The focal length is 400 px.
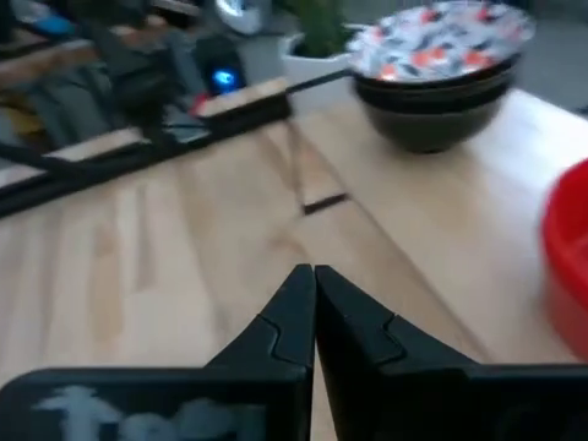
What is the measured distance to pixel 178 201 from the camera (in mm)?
593

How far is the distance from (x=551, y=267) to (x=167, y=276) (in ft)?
1.339

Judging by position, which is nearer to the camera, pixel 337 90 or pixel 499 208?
pixel 499 208

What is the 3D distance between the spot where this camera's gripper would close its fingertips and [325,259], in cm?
34.8

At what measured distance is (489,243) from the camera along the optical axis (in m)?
0.242

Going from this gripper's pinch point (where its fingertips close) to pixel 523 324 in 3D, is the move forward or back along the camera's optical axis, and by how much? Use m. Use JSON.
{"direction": "forward", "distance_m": 0.092}

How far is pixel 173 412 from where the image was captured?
3.3 cm

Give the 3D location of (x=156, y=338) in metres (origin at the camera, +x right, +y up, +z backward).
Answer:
(-0.145, -0.124, -0.414)

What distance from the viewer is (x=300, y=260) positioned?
462mm

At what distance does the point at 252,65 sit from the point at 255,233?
2476 millimetres

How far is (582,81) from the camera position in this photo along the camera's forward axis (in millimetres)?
2277

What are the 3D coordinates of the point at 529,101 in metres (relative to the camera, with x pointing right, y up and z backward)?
(0.204, 0.103, -0.347)

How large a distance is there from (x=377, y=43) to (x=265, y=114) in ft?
1.354

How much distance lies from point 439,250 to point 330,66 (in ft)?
1.208

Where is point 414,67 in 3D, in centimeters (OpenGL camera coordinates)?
(9.3, 11.8, -30.9)

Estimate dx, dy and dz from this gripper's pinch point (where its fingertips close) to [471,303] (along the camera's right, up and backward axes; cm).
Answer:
(8.7, -2.6, -10.6)

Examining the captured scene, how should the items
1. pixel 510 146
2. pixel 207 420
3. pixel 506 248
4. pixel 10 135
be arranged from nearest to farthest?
pixel 207 420 → pixel 506 248 → pixel 510 146 → pixel 10 135

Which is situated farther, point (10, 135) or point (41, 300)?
point (10, 135)

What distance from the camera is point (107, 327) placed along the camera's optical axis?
437mm

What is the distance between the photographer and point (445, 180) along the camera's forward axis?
0.959 feet

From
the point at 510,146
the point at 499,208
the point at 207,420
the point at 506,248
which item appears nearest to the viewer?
the point at 207,420

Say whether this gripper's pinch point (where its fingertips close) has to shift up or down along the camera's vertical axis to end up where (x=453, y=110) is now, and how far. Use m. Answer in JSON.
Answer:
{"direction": "up", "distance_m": 0.088}

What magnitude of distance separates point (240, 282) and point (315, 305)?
378mm

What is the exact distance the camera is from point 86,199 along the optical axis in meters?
0.645

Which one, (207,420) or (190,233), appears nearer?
(207,420)

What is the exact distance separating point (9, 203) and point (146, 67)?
0.329 meters

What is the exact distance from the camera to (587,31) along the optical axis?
2.711 m
